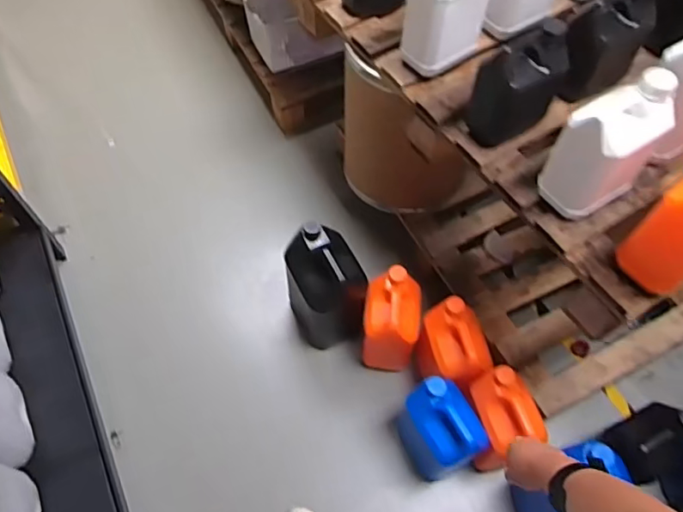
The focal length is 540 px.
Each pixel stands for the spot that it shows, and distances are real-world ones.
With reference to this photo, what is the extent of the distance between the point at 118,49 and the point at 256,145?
3.120 feet

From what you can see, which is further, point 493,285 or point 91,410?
point 493,285

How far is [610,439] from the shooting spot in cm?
128.5

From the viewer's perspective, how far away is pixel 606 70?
112.0 cm

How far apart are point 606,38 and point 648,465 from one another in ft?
3.016

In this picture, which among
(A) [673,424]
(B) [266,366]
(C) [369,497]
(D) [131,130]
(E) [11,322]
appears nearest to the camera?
(A) [673,424]

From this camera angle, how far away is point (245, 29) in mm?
2106

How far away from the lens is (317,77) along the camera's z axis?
6.447 feet

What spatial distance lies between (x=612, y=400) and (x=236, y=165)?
144.1 cm

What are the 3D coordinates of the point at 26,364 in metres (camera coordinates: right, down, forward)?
(-0.805, 0.278, 1.342)

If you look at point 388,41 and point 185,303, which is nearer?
point 388,41

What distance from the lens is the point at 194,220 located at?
1894mm

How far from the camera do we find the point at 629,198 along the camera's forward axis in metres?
1.034

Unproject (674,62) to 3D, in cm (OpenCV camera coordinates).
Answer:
(55.2, -32.1, 92.8)

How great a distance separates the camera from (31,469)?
1.202 m

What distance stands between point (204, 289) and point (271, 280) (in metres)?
0.222

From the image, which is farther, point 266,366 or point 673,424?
point 266,366

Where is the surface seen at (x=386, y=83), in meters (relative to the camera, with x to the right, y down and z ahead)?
(0.102, -0.399, 1.261)

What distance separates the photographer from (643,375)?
1611 mm

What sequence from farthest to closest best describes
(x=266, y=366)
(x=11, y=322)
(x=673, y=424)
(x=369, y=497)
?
(x=266, y=366), (x=369, y=497), (x=11, y=322), (x=673, y=424)

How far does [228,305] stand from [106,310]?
14.77 inches

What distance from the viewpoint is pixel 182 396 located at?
5.361ft

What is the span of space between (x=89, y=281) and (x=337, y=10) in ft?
3.622
